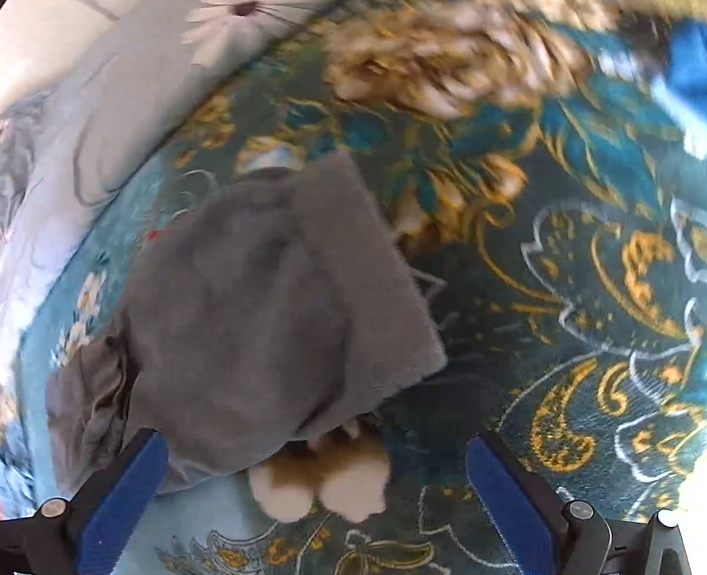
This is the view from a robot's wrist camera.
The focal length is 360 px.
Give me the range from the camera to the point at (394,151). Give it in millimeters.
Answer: About 256 millimeters.
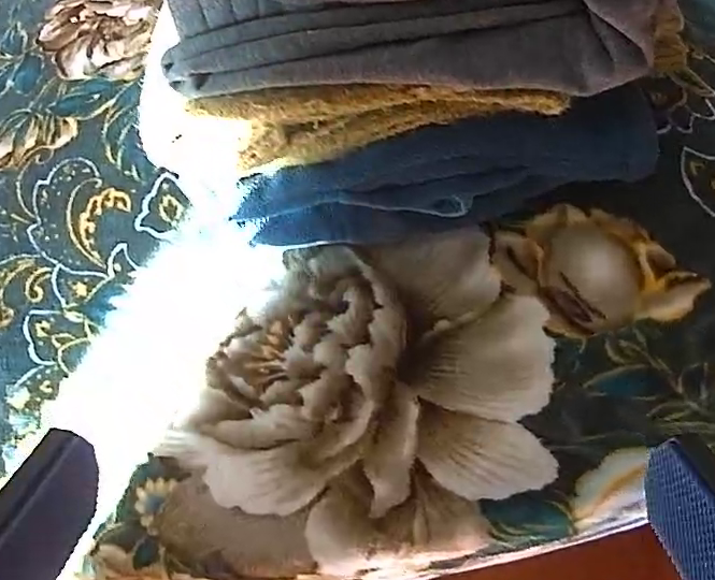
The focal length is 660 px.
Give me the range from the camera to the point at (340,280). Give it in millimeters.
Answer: About 410 millimeters.
